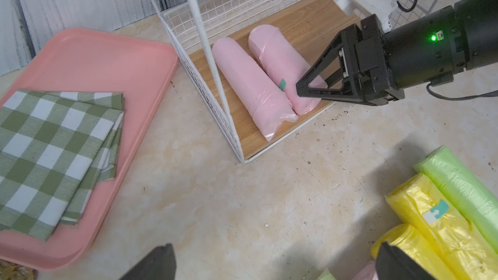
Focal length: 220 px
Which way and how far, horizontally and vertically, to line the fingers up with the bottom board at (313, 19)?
0.076 m to the right and 0.068 m up.
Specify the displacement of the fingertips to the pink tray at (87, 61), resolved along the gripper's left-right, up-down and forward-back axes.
0.284 m to the left, 0.016 m up and 0.292 m forward.
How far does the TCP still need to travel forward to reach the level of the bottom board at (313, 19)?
0.355 m.
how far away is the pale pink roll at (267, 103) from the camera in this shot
0.260 m.
